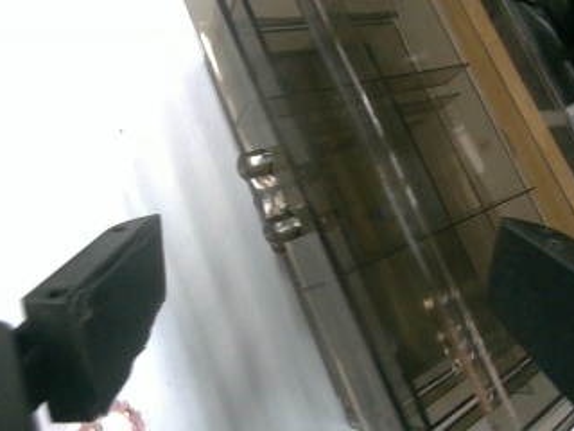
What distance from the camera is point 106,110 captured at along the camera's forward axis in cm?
21.6

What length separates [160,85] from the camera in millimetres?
233

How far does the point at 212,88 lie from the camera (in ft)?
0.802

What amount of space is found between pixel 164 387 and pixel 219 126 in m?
0.147

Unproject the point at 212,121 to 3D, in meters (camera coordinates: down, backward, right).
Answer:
(-0.057, -0.238, -0.045)

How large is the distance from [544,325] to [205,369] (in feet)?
0.522

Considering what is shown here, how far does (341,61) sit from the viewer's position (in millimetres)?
148

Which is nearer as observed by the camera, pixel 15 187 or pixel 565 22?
pixel 15 187

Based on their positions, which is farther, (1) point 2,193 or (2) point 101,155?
(2) point 101,155

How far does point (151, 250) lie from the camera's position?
8.8 cm

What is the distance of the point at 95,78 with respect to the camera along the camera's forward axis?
0.220m

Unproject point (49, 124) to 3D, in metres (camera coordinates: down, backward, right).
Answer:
(-0.048, -0.203, -0.125)

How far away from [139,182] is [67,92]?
6.3 cm

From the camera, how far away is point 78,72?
8.54 inches

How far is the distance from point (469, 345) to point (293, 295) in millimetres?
110

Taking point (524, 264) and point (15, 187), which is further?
point (15, 187)

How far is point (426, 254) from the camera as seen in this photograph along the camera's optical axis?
0.444 feet
